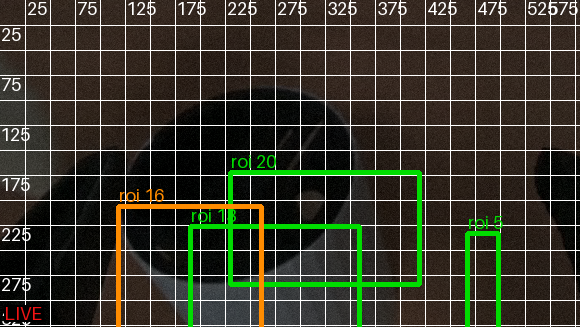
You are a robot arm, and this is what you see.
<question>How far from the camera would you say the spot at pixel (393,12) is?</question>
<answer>It's about 739 millimetres away.</answer>
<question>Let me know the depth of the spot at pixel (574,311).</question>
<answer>Roughly 434 millimetres from the viewpoint.</answer>
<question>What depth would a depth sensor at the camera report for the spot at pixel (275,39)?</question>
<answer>783 millimetres.</answer>
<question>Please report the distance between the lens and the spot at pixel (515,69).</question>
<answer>Close to 626 millimetres.</answer>
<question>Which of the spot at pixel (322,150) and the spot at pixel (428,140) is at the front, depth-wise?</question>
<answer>The spot at pixel (322,150), it seems.</answer>
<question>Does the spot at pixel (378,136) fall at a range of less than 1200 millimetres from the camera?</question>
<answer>yep</answer>
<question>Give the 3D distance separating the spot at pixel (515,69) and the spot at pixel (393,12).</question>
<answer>My estimate is 190 millimetres.</answer>
